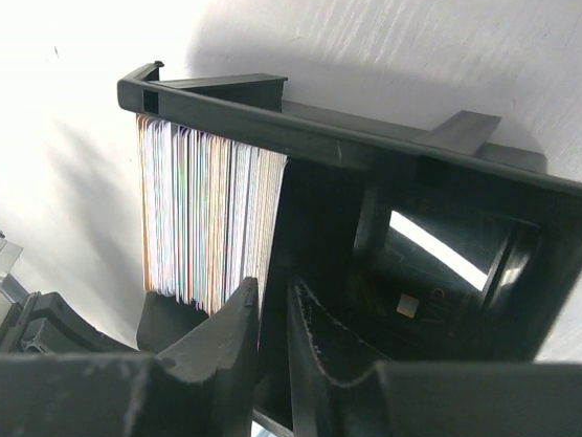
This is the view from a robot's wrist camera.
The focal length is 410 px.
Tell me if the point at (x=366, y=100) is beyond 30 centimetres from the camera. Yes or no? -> No.
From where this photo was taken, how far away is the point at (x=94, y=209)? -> Maybe 31.0 centimetres.
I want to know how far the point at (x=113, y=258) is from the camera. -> I'd estimate 32.0 centimetres.
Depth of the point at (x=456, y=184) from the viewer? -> About 9.2 centimetres.
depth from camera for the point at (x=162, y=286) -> Estimated at 17.8 centimetres.
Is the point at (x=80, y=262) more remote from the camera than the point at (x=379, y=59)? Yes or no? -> Yes.
